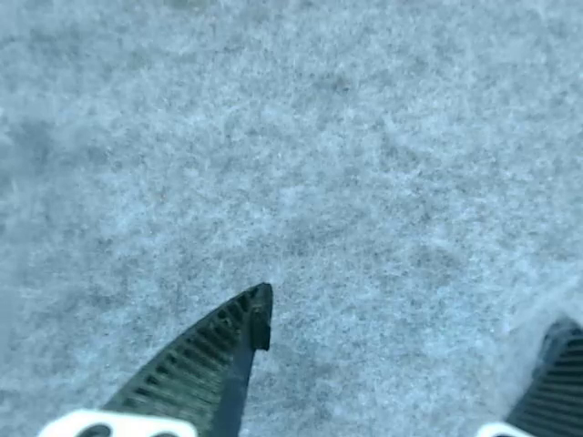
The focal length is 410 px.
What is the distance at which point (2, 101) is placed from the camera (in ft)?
0.480

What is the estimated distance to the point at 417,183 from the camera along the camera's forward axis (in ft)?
0.456

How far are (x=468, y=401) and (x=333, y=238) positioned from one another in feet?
0.215

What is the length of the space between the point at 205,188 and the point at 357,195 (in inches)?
2.04

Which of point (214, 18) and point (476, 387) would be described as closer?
point (476, 387)

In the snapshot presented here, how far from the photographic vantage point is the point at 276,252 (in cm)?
13.7

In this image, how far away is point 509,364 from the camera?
0.424ft

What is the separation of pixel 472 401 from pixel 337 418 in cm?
4.2

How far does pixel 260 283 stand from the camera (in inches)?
5.14

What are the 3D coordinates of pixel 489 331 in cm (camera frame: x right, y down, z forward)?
(6.0, 3.6, 13.1)

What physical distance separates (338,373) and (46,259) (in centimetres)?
10.4

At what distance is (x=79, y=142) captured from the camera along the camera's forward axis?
0.471 feet

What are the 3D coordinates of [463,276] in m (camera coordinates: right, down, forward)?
(0.053, 0.019, 0.134)

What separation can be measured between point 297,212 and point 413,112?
0.053m

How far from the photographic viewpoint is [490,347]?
0.130m

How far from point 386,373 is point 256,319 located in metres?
0.051

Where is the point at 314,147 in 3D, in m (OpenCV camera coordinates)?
(0.005, -0.025, 0.142)

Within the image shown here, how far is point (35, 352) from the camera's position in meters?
0.133

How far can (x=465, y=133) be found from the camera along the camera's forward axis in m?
0.141
